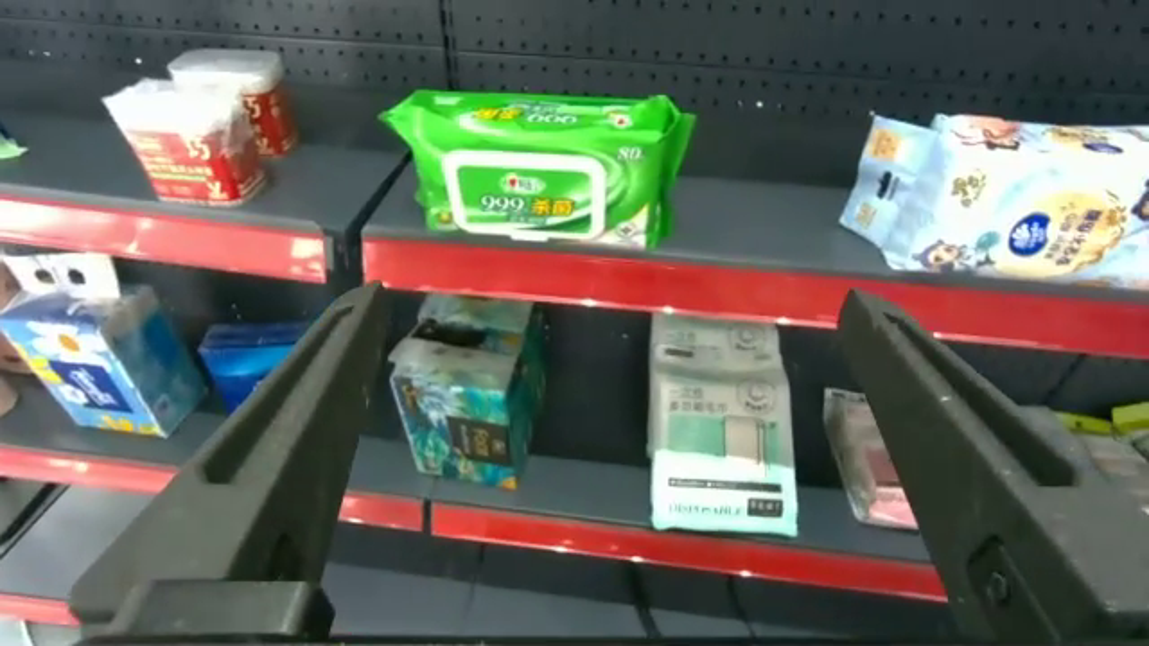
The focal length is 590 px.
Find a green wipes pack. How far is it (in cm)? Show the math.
Position in the image: (544, 167)
Edge pixels: (417, 165), (676, 173)
Apparent size = sqrt((676 - 417)**2 + (173 - 165)**2) = 259 px
Actual size ~ 18.6 cm
Distance from the camera = focal length * actual size / apparent size = 590 * 18.6 / 259 = 42.4 cm
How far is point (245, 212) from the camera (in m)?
0.469
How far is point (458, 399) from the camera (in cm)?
63.3
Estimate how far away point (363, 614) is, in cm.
93.3
